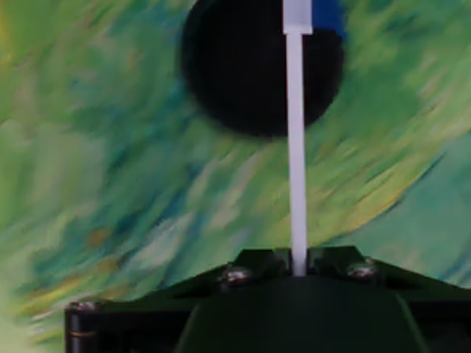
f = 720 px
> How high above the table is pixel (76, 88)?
0 mm
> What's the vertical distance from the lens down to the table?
466 mm
